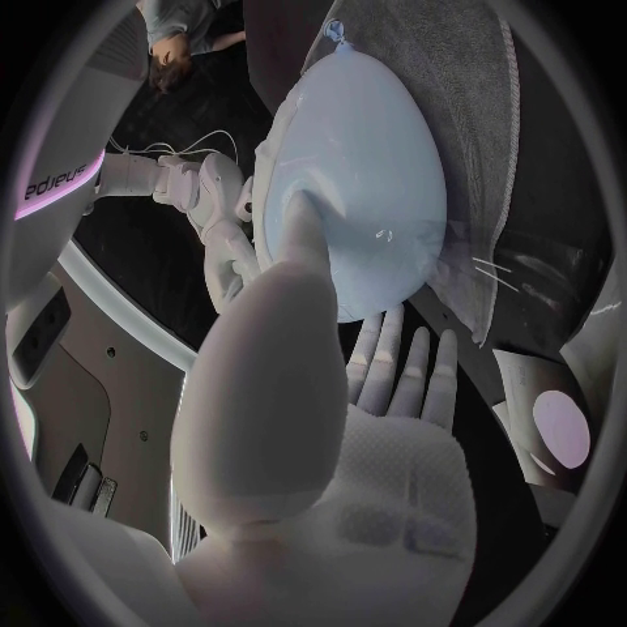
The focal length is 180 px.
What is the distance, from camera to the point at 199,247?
3.294ft

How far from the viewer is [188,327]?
4.530 feet

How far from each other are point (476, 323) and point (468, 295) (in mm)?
33

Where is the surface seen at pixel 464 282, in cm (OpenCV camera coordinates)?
(16.8, -2.9, 16.0)

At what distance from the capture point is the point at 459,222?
0.12m

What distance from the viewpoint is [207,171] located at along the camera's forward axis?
197 millimetres

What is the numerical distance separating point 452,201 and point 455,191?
0.01 m

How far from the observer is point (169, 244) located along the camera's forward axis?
3.067 feet

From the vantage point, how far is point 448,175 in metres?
0.11

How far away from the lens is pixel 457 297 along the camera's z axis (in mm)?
186

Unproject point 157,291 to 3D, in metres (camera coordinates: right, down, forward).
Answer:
(-1.295, -0.146, 1.107)

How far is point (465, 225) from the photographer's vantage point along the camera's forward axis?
115 millimetres

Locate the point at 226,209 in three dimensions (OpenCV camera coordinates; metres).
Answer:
(-0.122, -0.114, 0.209)

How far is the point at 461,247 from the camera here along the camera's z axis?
0.440ft
